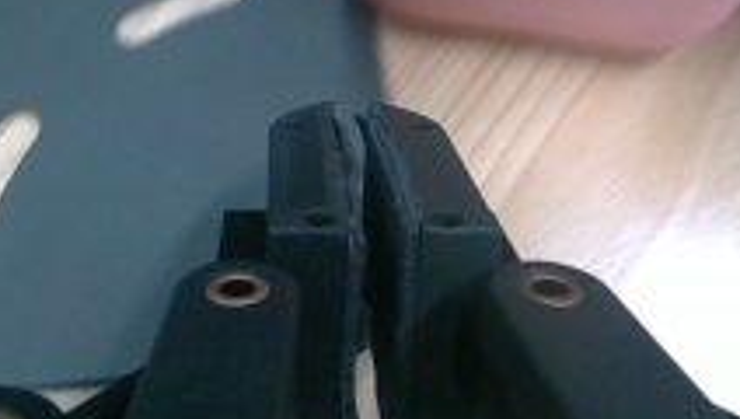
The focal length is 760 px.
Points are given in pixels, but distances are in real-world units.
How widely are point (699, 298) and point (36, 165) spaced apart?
10.4 cm

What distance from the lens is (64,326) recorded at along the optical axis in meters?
0.096

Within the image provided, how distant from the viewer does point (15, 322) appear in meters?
0.095

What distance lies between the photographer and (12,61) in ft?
0.417

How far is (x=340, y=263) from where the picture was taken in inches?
3.07

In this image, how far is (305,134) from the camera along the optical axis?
0.097 m

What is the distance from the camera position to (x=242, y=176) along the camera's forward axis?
0.359 ft

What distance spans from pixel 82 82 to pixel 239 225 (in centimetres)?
5.6

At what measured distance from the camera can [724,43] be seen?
0.146 meters

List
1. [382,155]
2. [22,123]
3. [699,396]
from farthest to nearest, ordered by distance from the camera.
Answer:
1. [22,123]
2. [382,155]
3. [699,396]

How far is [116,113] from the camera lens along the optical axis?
126 mm

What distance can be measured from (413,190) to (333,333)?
17 mm

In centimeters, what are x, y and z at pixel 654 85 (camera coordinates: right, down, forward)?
(5.0, -2.2, 14.0)

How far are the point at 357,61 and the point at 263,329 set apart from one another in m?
0.077

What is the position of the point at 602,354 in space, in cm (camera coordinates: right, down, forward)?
(1.9, 1.2, 6.7)

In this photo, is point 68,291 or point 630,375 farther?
point 68,291

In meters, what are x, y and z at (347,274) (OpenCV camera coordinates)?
(-0.003, 0.006, 0.079)

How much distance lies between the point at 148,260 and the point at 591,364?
0.196 ft

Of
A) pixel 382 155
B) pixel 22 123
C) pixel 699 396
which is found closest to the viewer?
pixel 699 396

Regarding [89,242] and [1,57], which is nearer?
[89,242]

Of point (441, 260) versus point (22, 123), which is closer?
point (441, 260)

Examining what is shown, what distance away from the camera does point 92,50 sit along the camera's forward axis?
13.0 centimetres
